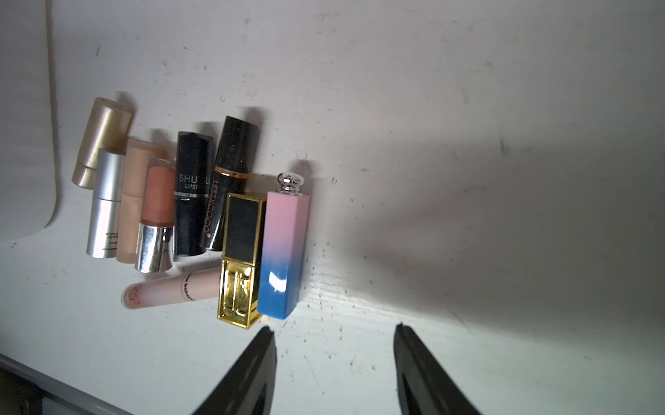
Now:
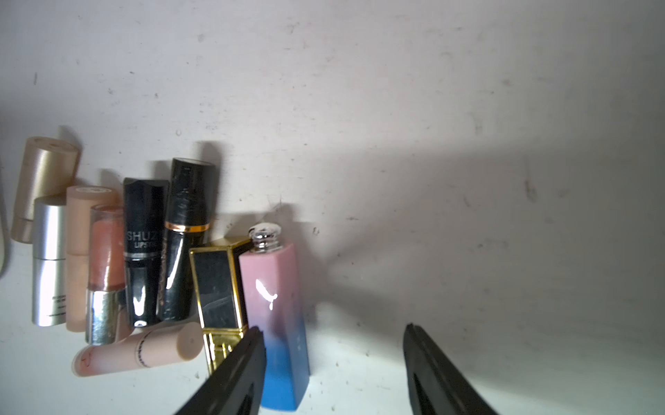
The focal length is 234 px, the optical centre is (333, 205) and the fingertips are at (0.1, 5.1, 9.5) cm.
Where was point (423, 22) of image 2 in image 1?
[427, 16]
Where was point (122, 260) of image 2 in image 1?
[172, 200]
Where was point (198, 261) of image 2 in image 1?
[234, 206]
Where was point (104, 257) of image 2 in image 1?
[157, 197]
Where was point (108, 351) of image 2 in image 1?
[156, 286]
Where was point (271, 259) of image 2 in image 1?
[293, 200]
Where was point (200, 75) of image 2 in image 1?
[244, 52]
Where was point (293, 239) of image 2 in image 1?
[314, 188]
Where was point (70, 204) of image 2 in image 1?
[129, 152]
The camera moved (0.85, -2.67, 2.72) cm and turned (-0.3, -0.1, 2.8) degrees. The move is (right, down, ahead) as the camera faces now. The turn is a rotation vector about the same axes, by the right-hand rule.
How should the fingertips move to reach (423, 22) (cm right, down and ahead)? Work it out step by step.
Same point in image 1: (427, 16)
Lens distortion: small, but non-square pixels can throw off triangulation
Depth: about 9.5 cm
Right of the camera: about 3.6 cm
Down from the camera: about -7.0 cm
From the fingertips = (right, down, depth) - fingertips = (3.6, -7.0, 9.5) - (0.1, 5.1, 9.5) = (3.5, -12.1, 0.0) cm
If I closed now, would that point be between the fingertips? no
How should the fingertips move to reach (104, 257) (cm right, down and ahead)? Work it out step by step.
Same point in image 1: (157, 197)
Lens distortion: small, but non-square pixels can throw off triangulation
Depth: about 12.9 cm
Right of the camera: about -12.7 cm
Down from the camera: about 2.7 cm
From the fingertips = (right, down, depth) - fingertips = (-12.7, 2.7, 12.9) - (0.1, 5.1, 9.5) = (-12.8, -2.4, 3.4) cm
If I closed now, would that point be between the fingertips? no
